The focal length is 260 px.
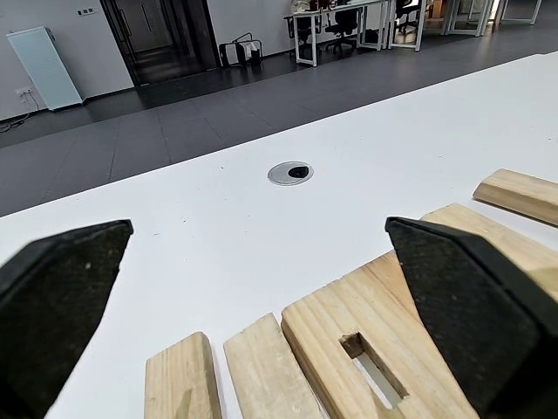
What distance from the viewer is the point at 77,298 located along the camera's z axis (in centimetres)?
6.9

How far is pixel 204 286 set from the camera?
23.7 cm

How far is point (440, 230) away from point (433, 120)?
46.8cm

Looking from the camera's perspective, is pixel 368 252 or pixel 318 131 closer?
pixel 368 252

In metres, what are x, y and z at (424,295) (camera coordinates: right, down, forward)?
(0.043, 0.022, 0.077)

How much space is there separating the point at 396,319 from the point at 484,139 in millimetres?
358

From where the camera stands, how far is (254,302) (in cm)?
21.5

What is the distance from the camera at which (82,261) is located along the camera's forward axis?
0.072 m

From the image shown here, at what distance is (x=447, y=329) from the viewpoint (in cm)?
6.8

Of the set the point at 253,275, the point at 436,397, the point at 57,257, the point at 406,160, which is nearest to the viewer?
the point at 57,257

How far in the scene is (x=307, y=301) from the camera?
0.176 meters

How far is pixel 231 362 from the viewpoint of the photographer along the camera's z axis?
158 millimetres

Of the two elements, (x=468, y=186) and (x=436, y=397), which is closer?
(x=436, y=397)

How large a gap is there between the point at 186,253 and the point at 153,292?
0.051m

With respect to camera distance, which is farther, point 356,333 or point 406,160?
point 406,160

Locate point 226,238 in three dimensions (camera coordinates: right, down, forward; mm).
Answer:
(-54, 21, 286)

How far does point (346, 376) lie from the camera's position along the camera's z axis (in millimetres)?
138

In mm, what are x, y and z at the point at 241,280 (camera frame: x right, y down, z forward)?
(-30, 55, 236)

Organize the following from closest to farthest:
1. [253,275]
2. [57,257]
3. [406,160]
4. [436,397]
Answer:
1. [57,257]
2. [436,397]
3. [253,275]
4. [406,160]

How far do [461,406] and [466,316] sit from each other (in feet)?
0.339

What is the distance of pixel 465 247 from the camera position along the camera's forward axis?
0.062 metres

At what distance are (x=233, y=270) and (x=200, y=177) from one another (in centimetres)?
21.0

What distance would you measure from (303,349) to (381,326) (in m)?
0.048
